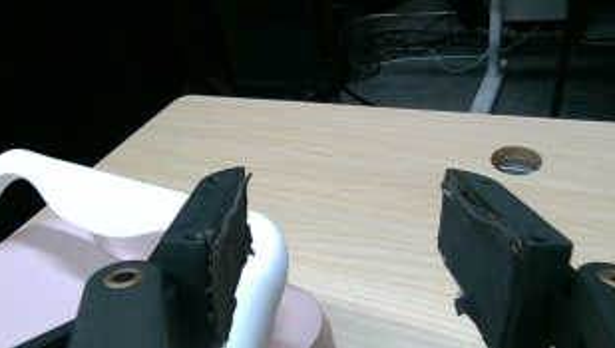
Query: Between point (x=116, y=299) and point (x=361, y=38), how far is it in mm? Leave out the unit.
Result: 2079
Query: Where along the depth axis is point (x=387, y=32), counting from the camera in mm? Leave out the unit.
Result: 2328
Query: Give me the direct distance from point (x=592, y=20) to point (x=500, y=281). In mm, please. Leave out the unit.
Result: 1305
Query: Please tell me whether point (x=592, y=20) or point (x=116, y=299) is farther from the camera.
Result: point (x=592, y=20)
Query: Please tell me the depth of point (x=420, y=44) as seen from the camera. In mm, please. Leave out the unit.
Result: 2163
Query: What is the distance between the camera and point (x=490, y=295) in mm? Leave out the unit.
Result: 79
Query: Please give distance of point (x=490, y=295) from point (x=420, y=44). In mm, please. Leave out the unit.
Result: 2254
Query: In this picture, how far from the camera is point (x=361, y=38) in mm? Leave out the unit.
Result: 2017
